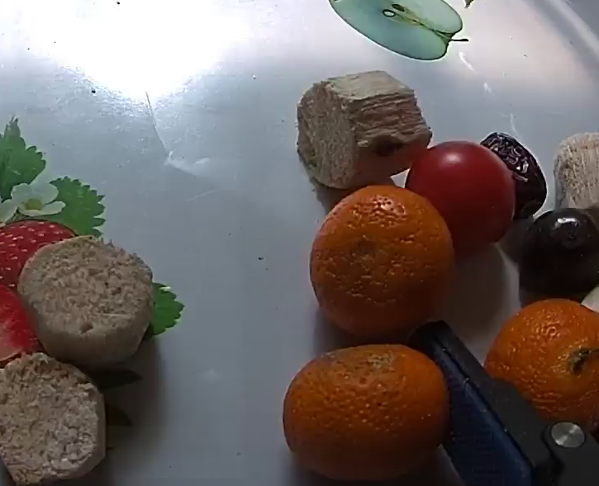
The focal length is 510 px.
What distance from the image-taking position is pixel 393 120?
123 millimetres

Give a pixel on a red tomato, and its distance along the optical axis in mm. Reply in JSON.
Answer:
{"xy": [459, 195], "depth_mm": 120}

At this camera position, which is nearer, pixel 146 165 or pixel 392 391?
pixel 392 391

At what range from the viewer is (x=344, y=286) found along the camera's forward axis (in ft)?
0.350

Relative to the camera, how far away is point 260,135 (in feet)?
0.480

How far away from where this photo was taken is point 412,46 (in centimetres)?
18.1

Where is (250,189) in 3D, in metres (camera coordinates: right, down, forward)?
(-0.013, -0.015, 0.137)

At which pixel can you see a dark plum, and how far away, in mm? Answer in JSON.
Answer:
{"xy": [564, 252], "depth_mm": 126}

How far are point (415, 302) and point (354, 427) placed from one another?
0.101ft

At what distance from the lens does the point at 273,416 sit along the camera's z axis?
0.359 feet

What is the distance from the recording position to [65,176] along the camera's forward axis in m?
0.129

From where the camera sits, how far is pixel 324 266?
0.358 ft

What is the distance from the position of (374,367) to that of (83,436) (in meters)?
0.056

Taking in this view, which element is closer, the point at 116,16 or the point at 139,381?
the point at 139,381

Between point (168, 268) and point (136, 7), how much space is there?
0.108 meters

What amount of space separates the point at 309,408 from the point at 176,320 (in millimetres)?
42

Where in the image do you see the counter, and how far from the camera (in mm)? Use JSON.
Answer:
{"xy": [112, 50], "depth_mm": 154}

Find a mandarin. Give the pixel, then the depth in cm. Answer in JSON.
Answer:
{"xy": [365, 410], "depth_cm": 8.8}

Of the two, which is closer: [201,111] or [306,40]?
[201,111]

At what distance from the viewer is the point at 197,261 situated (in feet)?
0.408

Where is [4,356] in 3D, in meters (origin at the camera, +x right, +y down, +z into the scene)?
(-0.067, 0.029, 0.103)
